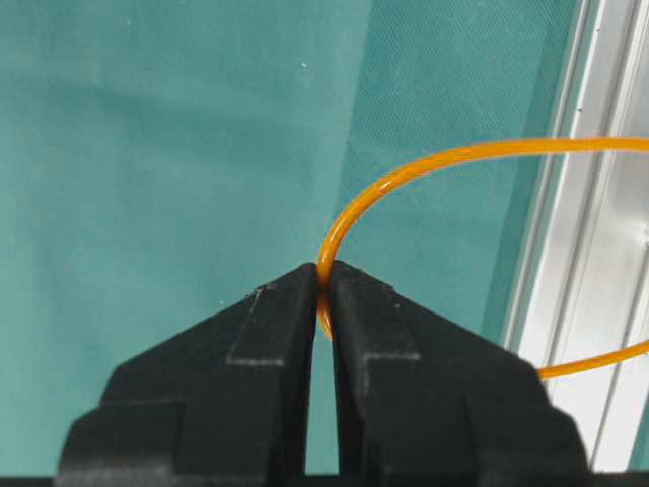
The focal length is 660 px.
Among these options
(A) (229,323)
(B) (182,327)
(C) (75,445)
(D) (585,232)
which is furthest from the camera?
(B) (182,327)

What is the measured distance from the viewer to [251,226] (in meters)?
0.306

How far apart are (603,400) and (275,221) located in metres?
0.168

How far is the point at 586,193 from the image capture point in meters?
0.271

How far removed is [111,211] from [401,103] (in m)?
0.142

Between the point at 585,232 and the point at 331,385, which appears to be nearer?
the point at 585,232

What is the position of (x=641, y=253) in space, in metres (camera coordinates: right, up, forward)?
(0.134, 0.000, 0.274)

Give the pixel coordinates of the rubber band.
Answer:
[406, 178]

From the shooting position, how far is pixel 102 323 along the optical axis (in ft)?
1.044

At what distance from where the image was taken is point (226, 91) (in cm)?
29.3

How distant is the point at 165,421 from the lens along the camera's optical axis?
7.1 cm

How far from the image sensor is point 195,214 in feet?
1.001

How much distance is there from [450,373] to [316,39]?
0.231m

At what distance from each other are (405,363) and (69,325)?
27.0 cm

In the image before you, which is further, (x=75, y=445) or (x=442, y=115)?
(x=442, y=115)

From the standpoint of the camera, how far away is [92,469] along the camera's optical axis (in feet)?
0.212

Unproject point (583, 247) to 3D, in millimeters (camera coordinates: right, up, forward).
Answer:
(110, 3, 274)

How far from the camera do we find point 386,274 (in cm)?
30.9
